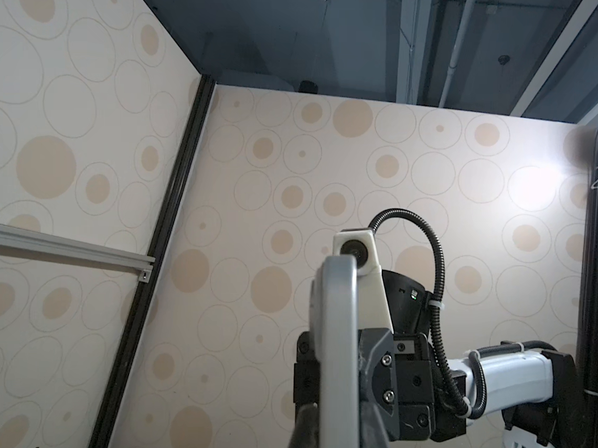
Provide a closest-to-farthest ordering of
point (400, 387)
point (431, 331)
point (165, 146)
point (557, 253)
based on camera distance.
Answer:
point (400, 387)
point (431, 331)
point (557, 253)
point (165, 146)

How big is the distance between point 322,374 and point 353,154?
0.845m

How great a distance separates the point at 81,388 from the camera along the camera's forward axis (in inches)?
32.49

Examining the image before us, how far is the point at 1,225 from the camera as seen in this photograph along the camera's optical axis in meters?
0.583

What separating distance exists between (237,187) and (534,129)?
747 mm

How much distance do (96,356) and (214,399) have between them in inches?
10.87

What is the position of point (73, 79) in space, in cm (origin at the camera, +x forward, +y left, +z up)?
(67.7, 39.9, 24.3)

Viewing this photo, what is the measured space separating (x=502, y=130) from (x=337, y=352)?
35.79 inches

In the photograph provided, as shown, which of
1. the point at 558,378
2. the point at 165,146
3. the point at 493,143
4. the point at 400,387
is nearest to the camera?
the point at 400,387

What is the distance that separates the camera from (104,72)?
73.2 centimetres

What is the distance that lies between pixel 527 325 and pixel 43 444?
1019 mm

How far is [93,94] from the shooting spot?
0.720m

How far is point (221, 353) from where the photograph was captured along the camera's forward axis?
34.09 inches

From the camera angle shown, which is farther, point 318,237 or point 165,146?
point 165,146

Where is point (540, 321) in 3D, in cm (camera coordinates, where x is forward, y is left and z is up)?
(70.6, -51.9, -19.6)

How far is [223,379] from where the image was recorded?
85.3 centimetres

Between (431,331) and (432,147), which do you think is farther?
(432,147)

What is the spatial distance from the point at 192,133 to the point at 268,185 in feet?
0.829

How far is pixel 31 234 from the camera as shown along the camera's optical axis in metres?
0.629

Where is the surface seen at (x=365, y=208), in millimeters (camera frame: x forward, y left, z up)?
(850, -167, 36)

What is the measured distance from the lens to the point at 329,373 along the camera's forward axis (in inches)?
2.93

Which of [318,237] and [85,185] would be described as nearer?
[85,185]

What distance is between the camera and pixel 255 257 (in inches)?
35.22
